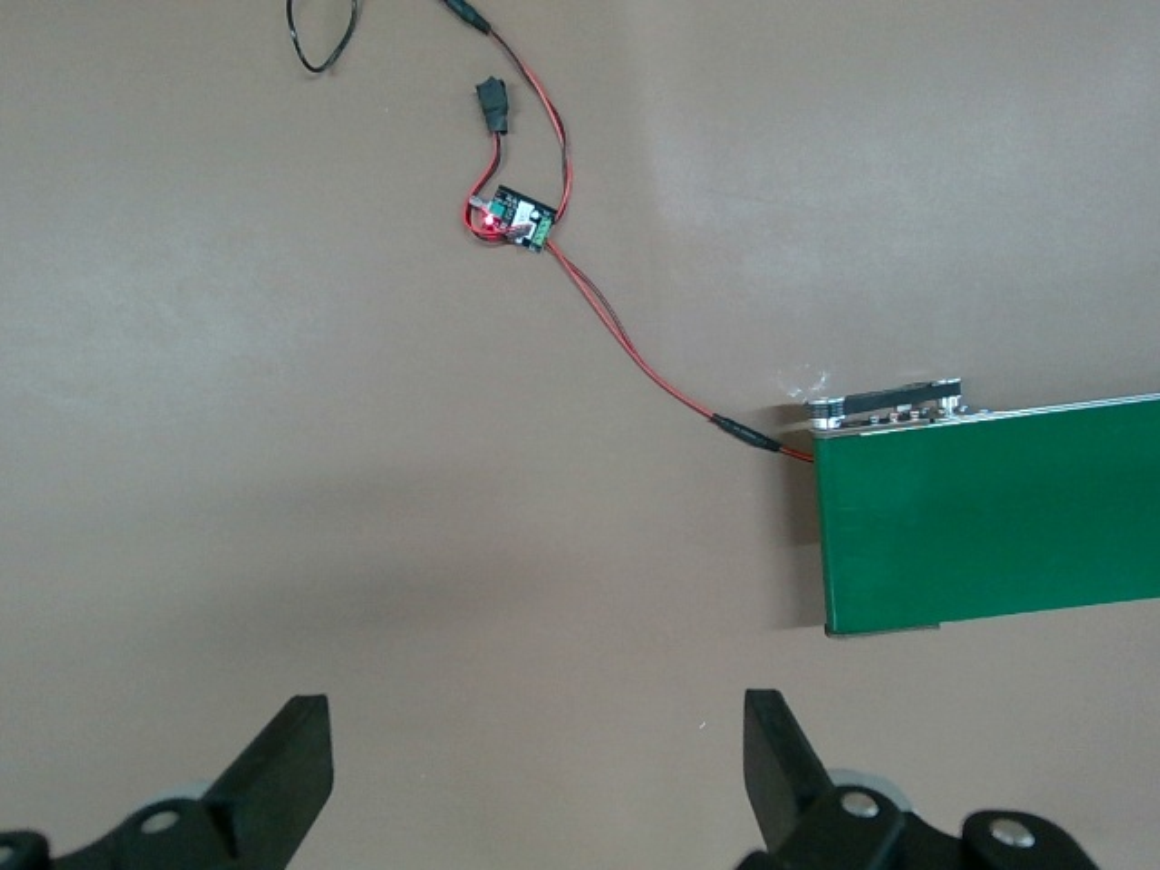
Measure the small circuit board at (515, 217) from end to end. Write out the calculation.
True size ≈ 5.1 cm
Edges: (487, 205), (548, 232)
Apparent size = √((548 − 487)² + (232 − 205)²) = 67 px
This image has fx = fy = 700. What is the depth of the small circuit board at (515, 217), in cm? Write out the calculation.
Distance from the camera = focal length × true size ÷ apparent size = 700 × 5.1 ÷ 67 = 53.3 cm
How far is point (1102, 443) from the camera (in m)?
0.491
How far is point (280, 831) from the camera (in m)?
0.125
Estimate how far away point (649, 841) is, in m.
0.624
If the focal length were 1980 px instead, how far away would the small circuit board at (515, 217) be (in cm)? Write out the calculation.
Distance from the camera = focal length × true size ÷ apparent size = 1980 × 5.1 ÷ 67 = 150.7 cm
